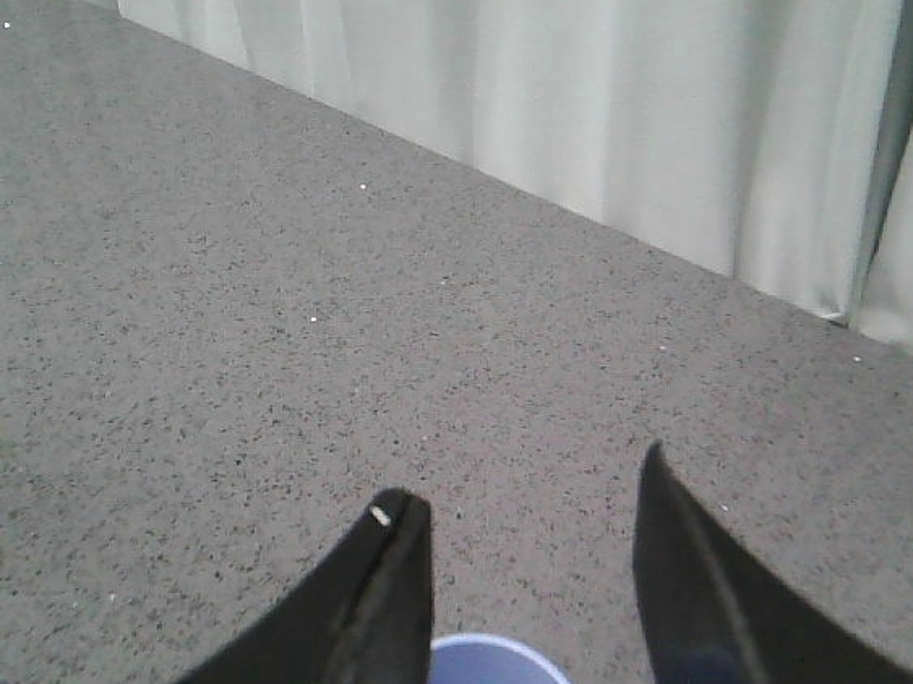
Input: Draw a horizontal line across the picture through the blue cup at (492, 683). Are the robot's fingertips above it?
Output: Yes
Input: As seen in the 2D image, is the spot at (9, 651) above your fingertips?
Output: No
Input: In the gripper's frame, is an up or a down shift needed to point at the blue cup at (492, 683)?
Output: Down
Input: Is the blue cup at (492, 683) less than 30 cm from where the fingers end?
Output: Yes
